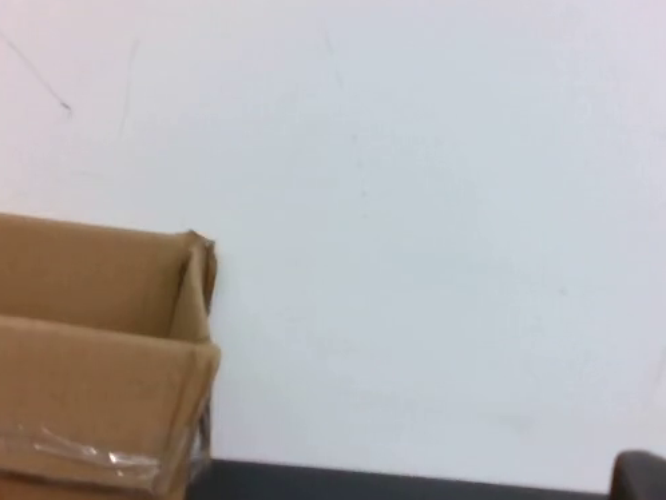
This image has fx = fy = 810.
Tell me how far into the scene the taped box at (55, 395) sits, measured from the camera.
403 mm
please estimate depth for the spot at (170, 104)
562 mm
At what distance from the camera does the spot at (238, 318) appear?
613 mm
